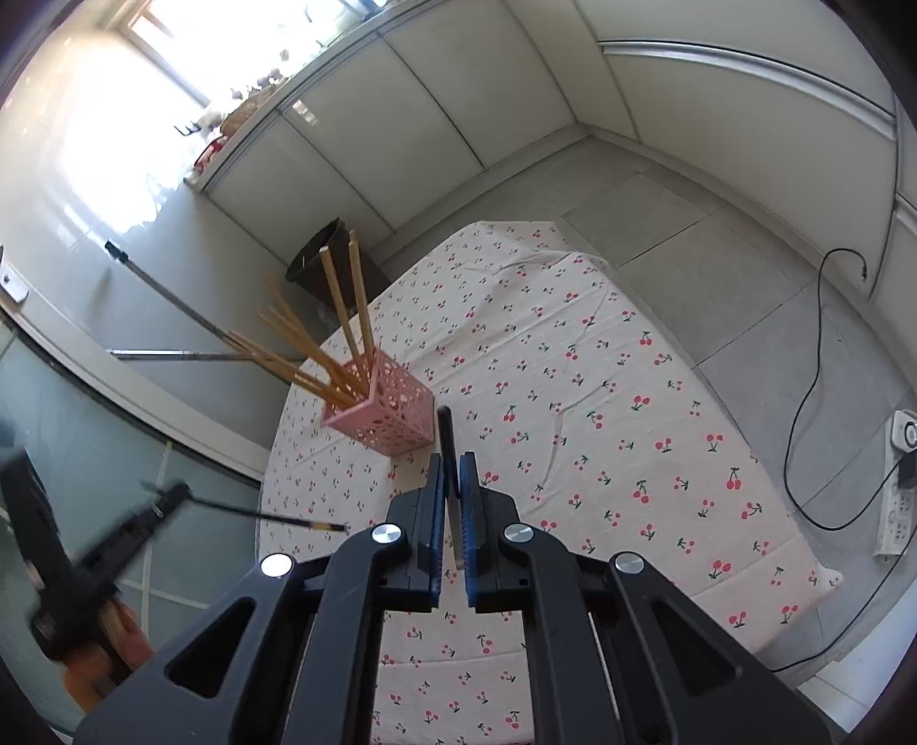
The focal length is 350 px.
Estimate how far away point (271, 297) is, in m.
1.056
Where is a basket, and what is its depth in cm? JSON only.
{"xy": [393, 423], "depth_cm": 34.5}
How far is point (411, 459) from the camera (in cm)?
38.6
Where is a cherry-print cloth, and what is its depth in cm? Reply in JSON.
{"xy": [580, 415], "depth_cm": 30.0}
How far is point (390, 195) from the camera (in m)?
1.111
